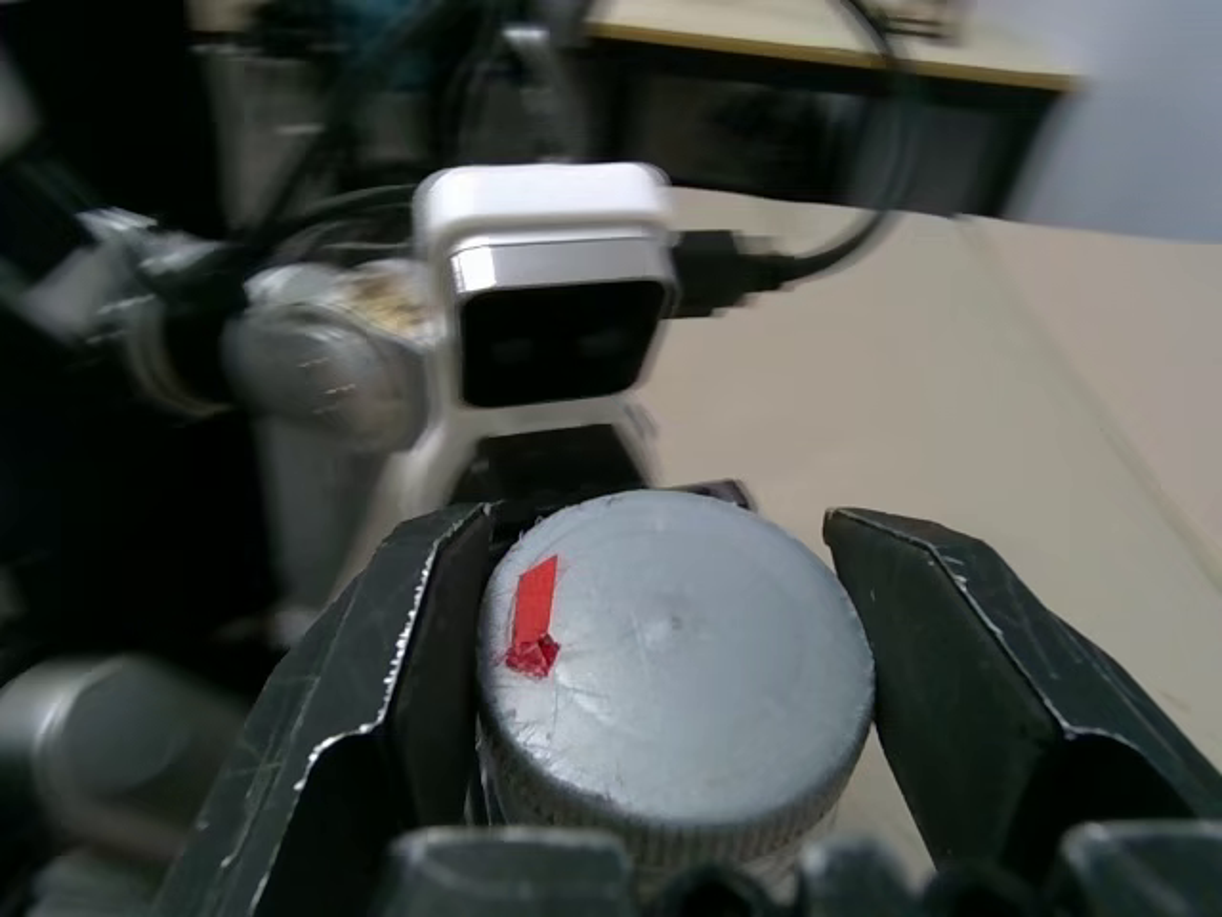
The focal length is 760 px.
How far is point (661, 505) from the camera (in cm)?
9.6
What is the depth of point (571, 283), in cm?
13.3
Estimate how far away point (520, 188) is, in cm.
13.7
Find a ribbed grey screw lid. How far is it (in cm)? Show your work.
Position in the image: (694, 725)
Edge pixels: (482, 682), (871, 682)
Size in pixels = 871 - 482 = 389 px
Actual size ~ 4.1 cm
Distance = focal length * actual size / size in pixels = 760 * 4.1 / 389 = 8.0 cm
